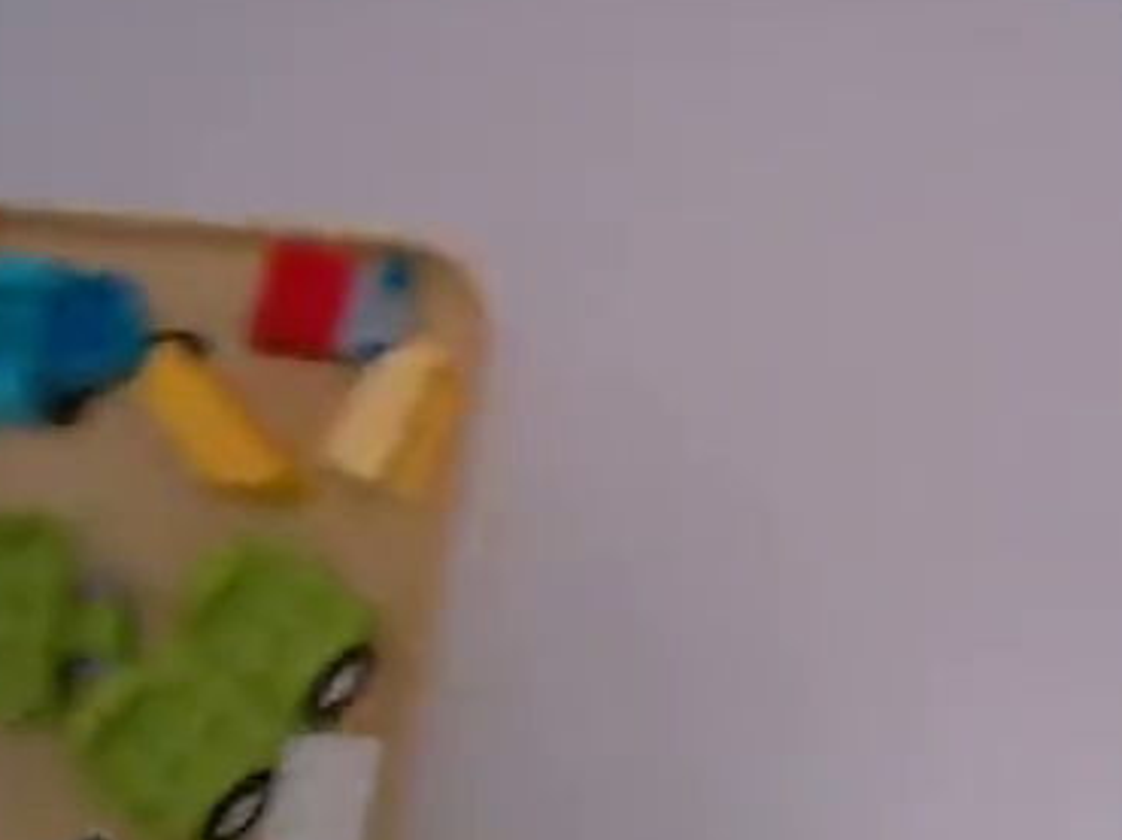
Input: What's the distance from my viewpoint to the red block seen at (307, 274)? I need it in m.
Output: 0.403 m.
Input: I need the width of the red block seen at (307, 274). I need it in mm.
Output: 29 mm.
